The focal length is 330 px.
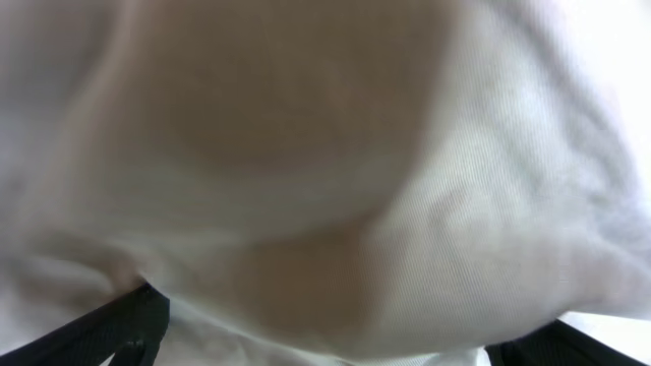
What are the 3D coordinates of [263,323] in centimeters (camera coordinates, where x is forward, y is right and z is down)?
(9.1, -1.7, 3.9)

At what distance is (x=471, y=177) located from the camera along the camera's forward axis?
0.07m

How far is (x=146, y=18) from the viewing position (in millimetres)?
65

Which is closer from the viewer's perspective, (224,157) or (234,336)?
(224,157)

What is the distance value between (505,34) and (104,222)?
102 mm

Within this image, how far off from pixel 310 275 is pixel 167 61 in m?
0.06

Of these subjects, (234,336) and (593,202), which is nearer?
(593,202)

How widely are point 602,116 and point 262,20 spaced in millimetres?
72

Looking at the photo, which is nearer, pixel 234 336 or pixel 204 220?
pixel 204 220

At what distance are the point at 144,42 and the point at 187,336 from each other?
8.7 cm

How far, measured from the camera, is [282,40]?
6.6 centimetres

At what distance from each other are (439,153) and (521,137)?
0.02 metres

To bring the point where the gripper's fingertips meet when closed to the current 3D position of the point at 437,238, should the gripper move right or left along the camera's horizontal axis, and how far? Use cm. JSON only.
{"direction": "right", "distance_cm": 2.8}

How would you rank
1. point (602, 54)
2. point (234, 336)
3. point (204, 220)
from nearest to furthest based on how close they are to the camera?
point (602, 54) < point (204, 220) < point (234, 336)

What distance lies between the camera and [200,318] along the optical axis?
99mm

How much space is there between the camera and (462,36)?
0.06 metres

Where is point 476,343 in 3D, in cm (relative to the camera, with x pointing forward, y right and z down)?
(8.7, 4.0, 4.2)

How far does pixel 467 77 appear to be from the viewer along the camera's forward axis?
0.220 ft

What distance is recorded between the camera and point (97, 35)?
6.8 centimetres

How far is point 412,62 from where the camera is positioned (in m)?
0.07

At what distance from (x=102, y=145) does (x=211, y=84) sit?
0.03 metres

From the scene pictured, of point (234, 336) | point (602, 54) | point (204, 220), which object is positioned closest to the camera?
point (602, 54)

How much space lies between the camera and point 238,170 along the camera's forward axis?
77mm

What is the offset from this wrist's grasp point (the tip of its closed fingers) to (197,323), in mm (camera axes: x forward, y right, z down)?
(8, -39, 10)

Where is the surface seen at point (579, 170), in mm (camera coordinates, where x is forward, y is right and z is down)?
(73, 57, -3)

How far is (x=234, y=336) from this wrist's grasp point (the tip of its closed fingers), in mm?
34
